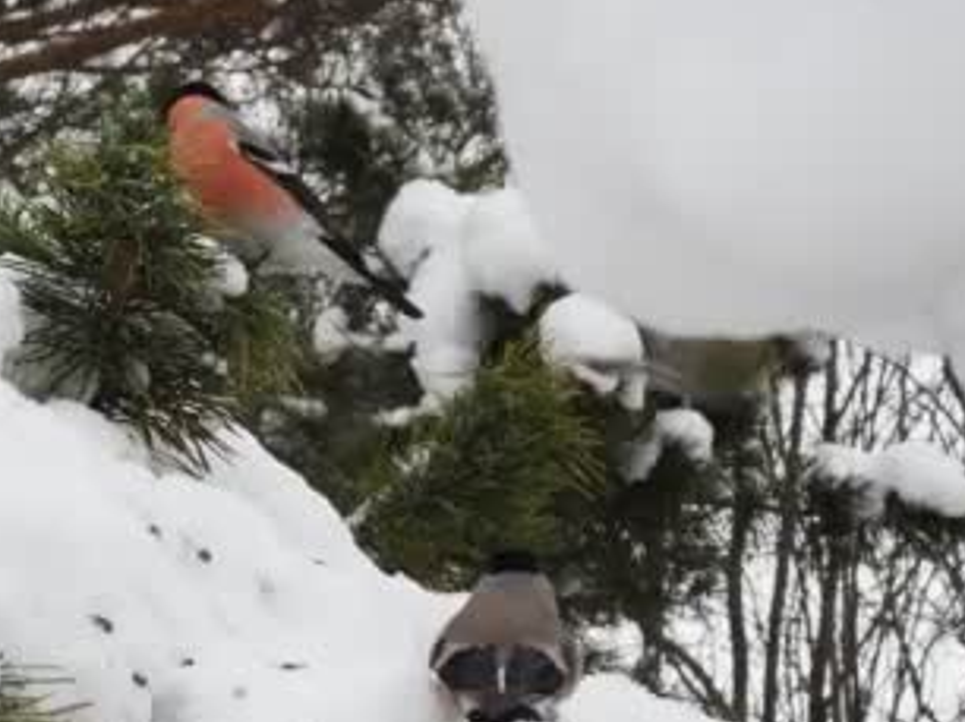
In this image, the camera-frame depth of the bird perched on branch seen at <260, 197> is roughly 1.26 meters.
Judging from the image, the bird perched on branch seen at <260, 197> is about 0.16 meters long.
